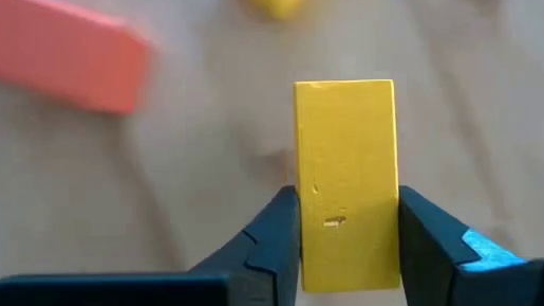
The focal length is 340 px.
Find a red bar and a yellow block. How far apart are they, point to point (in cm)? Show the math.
Red bar: at (52, 47), depth ~ 10.6 cm
Yellow block: at (345, 181), depth ~ 9.4 cm
Gap across the image ~ 10.0 cm
Depth gap = 10.6 - 9.4 = 1.2 cm
Total distance = sqrt(gap across the image**2 + depth gap**2) = sqrt(10.0**2 + 1.2**2) = 10.1 cm
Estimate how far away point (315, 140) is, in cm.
9.4
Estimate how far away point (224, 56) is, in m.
0.14
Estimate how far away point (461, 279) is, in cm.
6.2
